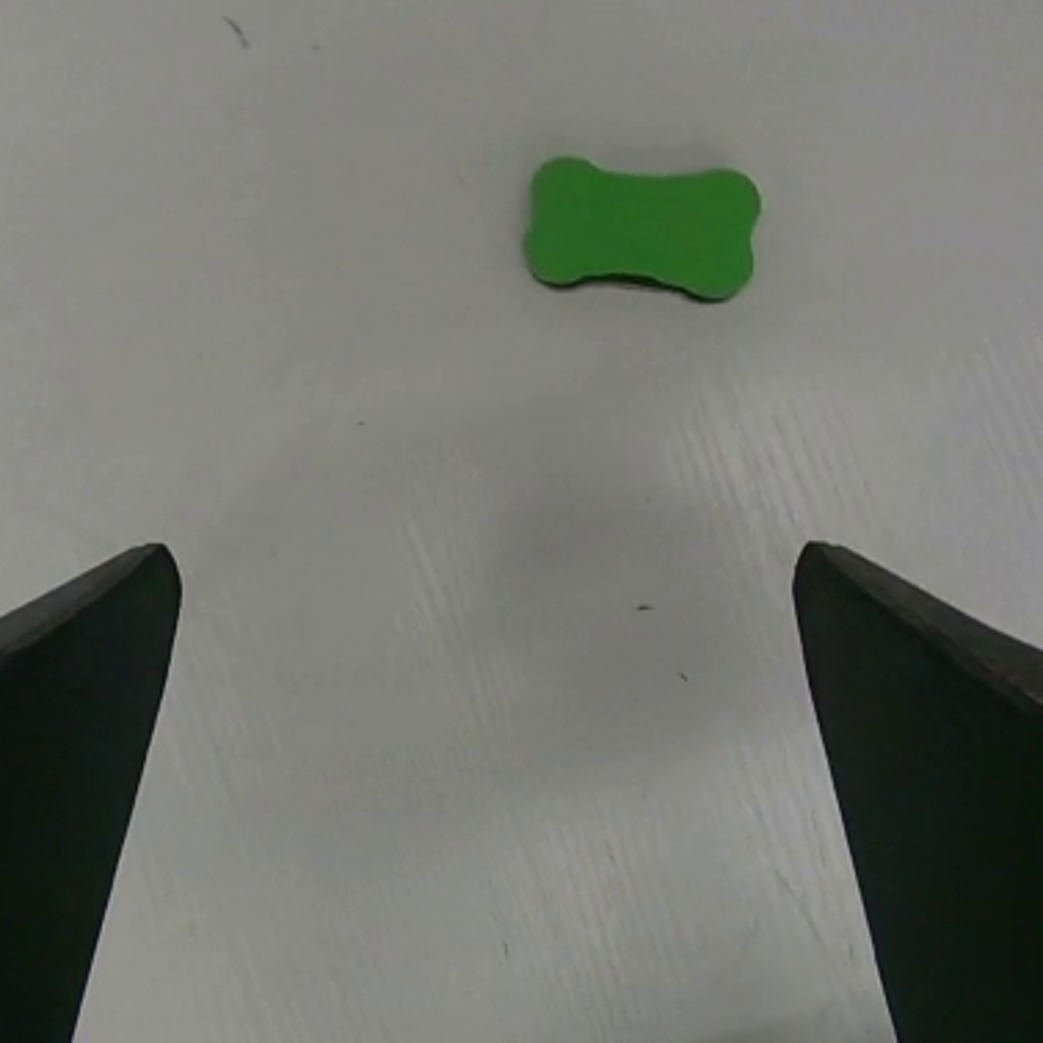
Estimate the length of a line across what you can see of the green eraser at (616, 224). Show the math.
Actual span ≈ 6.9 cm
Opposite edges: (530, 217), (750, 237)
Span in pixels = √((750 − 530)² + (237 − 217)²) = 221 px
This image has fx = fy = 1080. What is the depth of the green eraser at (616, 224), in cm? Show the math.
Distance from the camera = focal length × actual span ÷ span in pixels = 1080 × 6.9 ÷ 221 = 33.7 cm
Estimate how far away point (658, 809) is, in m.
0.345
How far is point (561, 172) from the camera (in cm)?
34.0
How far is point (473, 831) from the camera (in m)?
0.352
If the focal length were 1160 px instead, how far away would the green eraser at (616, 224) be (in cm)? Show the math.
Distance from the camera = focal length × actual span ÷ span in pixels = 1160 × 6.9 ÷ 221 = 36.2 cm
